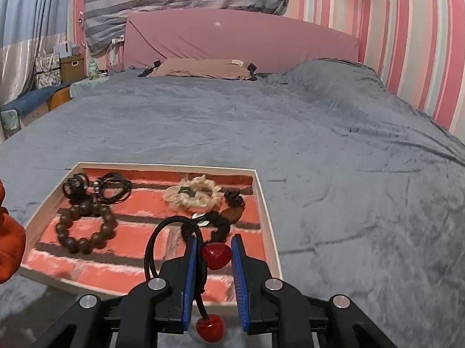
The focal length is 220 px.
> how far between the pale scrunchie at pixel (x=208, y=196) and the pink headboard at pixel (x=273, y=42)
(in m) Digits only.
1.667
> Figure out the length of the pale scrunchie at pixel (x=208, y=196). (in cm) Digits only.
8.4
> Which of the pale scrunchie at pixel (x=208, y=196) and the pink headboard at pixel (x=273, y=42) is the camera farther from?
pink headboard
